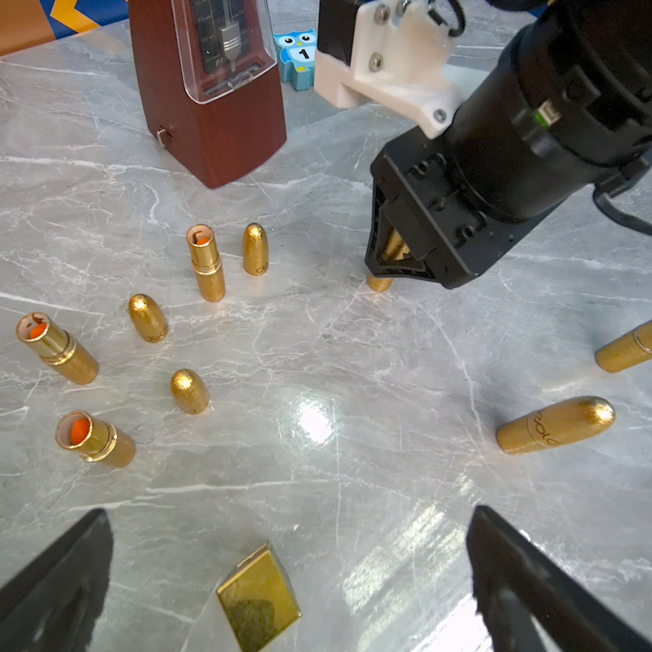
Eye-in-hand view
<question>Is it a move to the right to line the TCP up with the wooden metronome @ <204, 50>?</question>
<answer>no</answer>
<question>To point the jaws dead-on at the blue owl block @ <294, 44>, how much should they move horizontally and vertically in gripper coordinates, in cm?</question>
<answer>0.3 cm to the right / 15.5 cm up</answer>
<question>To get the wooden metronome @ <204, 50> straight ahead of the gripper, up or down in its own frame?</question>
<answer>up</answer>
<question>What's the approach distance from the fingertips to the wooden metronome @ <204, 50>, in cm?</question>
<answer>roughly 23.5 cm</answer>
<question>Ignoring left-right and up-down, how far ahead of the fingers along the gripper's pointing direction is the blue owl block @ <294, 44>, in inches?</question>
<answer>roughly 15.7 in</answer>
